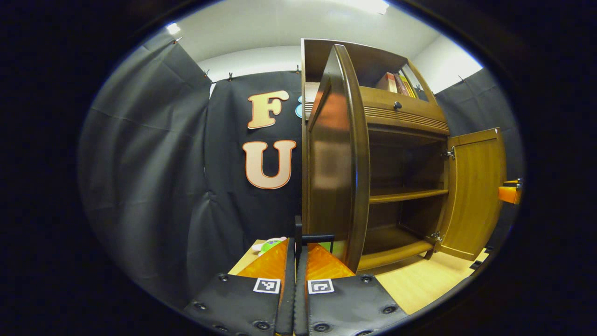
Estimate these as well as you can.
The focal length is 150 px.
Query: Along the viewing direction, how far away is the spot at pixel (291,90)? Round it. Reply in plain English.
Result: The z-distance from the camera to the spot at pixel (291,90) is 35 in.
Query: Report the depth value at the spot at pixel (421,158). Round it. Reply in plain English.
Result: The distance between the lens and the spot at pixel (421,158) is 20 in.
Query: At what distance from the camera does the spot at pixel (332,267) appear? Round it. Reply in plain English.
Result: The spot at pixel (332,267) appears at a camera distance of 3 in.
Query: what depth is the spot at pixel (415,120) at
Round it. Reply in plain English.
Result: Along the camera's viewing axis, the spot at pixel (415,120) is 13 in out.
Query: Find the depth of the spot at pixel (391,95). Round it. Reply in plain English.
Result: The range from the camera to the spot at pixel (391,95) is 14 in.
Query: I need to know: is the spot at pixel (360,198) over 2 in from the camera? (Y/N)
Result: Y.
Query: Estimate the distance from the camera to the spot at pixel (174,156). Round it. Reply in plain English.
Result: The depth of the spot at pixel (174,156) is 22 in.
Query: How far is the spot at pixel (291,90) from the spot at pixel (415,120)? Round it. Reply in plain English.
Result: Straight-line distance, the spot at pixel (291,90) to the spot at pixel (415,120): 32 in.
